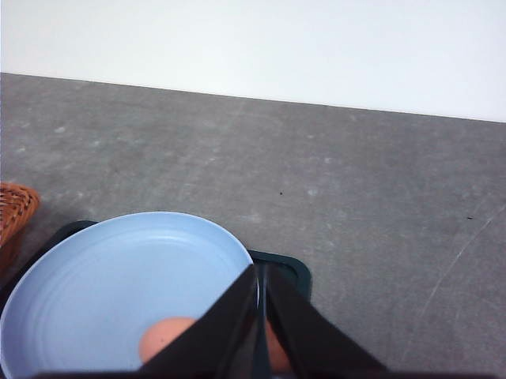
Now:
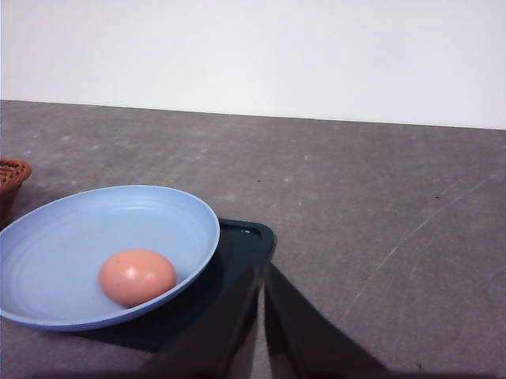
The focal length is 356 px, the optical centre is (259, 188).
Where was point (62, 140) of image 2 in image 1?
[56, 132]
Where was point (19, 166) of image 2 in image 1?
[25, 196]
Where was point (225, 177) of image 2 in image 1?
[245, 188]
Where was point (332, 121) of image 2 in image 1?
[348, 108]
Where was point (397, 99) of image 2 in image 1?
[419, 89]
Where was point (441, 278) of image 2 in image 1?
[485, 327]
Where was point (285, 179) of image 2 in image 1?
[309, 192]
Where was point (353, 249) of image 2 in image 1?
[393, 290]
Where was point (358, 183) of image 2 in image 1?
[386, 198]
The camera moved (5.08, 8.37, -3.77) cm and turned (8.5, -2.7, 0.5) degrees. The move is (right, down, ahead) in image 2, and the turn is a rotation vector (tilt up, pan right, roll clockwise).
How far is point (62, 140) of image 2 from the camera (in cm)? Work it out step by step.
In image 1: (56, 132)
Lens distortion: small
Corrected for the turn = (56, 132) rotated by (-8.5, 2.7, -0.5) degrees = (80, 188)
Disparity in y = 188 − 140 = 48 px
Pixels from centre = 188 − 188 = 0 px
Depth = (focal length × move down − pixels from centre × move ahead) ÷ disparity = (356 × 8.37 − 0 × (-3.77)) ÷ 48 = (2979.72 − 0) ÷ 48 = 2979.72 ÷ 48 = 62.1 cm
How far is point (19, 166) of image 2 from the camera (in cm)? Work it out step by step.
In image 1: (25, 196)
Lens distortion: small
Corrected for the turn = (25, 196) rotated by (-8.5, 2.7, -0.5) degrees = (45, 250)
Disparity in y = 250 − 166 = 84 px
Pixels from centre = 250 − 188 = 62 px
Depth = (focal length × move down − pixels from centre × move ahead) ÷ disparity = (356 × 8.37 − 62 × (-3.77)) ÷ 84 = (2979.72 − (-233.74)) ÷ 84 = 3213.46 ÷ 84 = 38.3 cm
